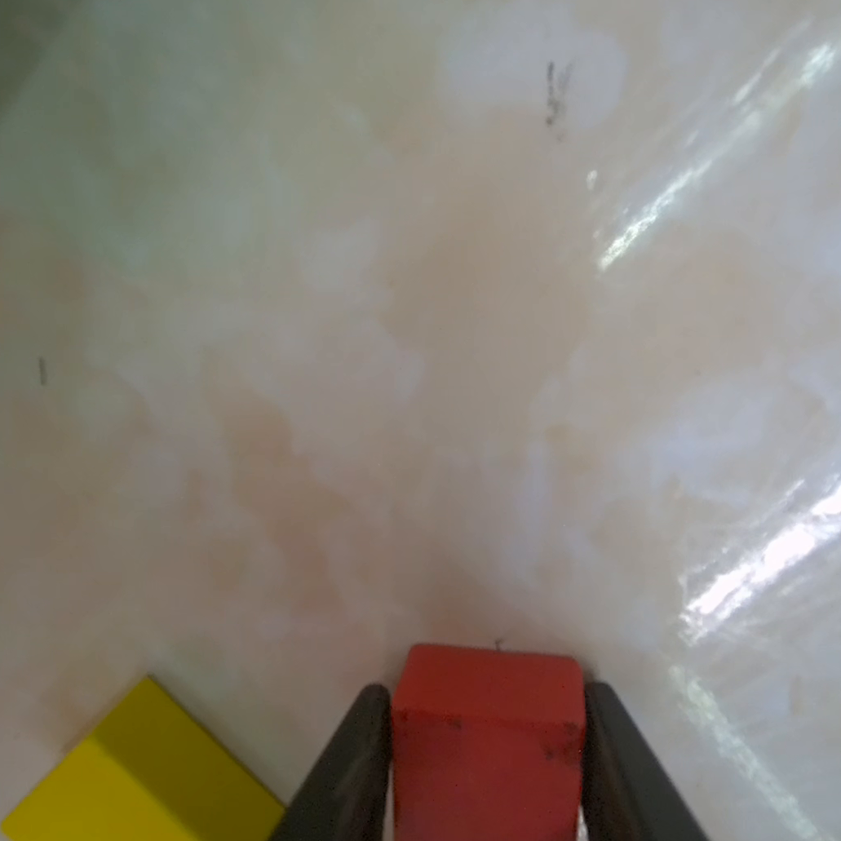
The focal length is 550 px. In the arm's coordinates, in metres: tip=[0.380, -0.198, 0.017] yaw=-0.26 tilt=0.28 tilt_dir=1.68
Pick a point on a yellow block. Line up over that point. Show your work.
Yellow block: pixel (149, 818)
Where the gripper would land: (491, 708)
Offset right in the picture ≈ -0.057 m
Offset up in the picture ≈ -0.015 m
Picture right, in the arm's axes = (cos(yaw), sin(yaw)) = (cos(-0.26), sin(-0.26)) = (0.966, -0.257)
Picture up, in the arm's axes = (-sin(yaw), cos(yaw)) = (0.257, 0.966)
Move = offset right × picture right + offset up × picture up = -0.057 × (0.966, -0.257) + (-0.015) × (0.257, 0.966) = (-0.059, 0.000) m
New position = tip + move = (0.380, -0.198) + (-0.059, 0.000) = (0.321, -0.198) m
Length of the move = √((-0.059)² + 0.000²) = 0.059 m
Lined up to begin with (within 0.02 m)? 0.059 ≥ 0.02, so no
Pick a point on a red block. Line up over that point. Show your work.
Red block: pixel (486, 712)
Where the gripper would land: (491, 708)
Offset right in the picture ≈ 0.001 m
Offset up in the picture ≈ 0.009 m
Picture right, in the arm's axes = (cos(yaw), sin(yaw)) = (cos(-0.26), sin(-0.26)) = (0.966, -0.257)
Picture up, in the arm's axes = (-sin(yaw), cos(yaw)) = (0.257, 0.966)
Move = offset right × picture right + offset up × picture up = 0.001 × (0.966, -0.257) + 0.009 × (0.257, 0.966) = (0.003, 0.008) m
New position = tip + move = (0.380, -0.198) + (0.003, 0.008) = (0.383, -0.190) m
Length of the move = √(0.003² + 0.008²) = 0.009 m
Lined up to begin with (within 0.02 m)? 0.009 < 0.02, so yes
